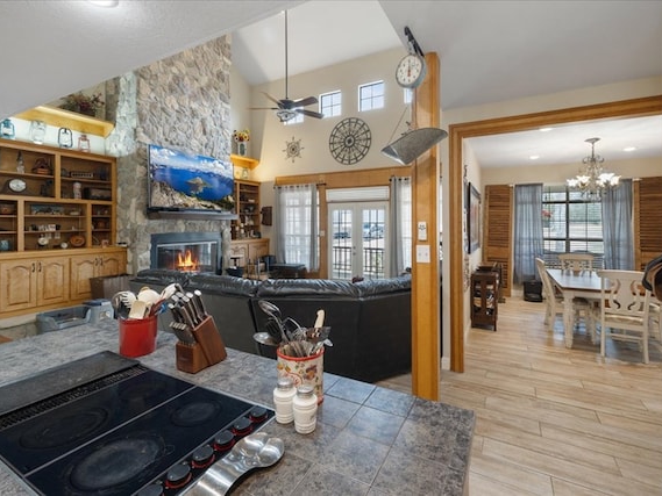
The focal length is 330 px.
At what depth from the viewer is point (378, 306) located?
2717 millimetres

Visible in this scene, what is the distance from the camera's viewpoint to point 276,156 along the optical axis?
26.3ft

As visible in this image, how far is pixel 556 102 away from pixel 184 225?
5495 millimetres

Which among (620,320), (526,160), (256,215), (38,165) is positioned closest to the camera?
(620,320)

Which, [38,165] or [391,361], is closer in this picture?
[391,361]

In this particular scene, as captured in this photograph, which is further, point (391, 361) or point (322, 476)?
point (391, 361)

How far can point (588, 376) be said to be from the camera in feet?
10.2

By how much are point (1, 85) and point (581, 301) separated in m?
6.29

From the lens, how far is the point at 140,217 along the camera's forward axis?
5045 mm

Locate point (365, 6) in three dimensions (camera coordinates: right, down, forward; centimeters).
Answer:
(63, -440, 597)

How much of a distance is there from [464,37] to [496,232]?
553 cm

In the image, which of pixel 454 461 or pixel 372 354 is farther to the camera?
pixel 372 354

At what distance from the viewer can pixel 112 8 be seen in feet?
5.21

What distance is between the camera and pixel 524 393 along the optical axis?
2.82m

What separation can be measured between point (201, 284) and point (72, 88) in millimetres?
1829

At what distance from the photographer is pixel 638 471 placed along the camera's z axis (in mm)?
1928

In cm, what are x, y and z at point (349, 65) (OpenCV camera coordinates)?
(40, -398, 717)

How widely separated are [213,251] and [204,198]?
103 centimetres

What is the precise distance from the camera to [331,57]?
716 centimetres

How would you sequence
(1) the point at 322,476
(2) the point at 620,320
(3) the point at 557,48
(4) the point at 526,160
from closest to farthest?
(1) the point at 322,476 < (3) the point at 557,48 < (2) the point at 620,320 < (4) the point at 526,160

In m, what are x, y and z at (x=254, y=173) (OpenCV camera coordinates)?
(-1.95, -1.88, 8.33)

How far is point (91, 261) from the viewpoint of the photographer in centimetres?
470

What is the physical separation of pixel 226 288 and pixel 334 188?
4.78 metres
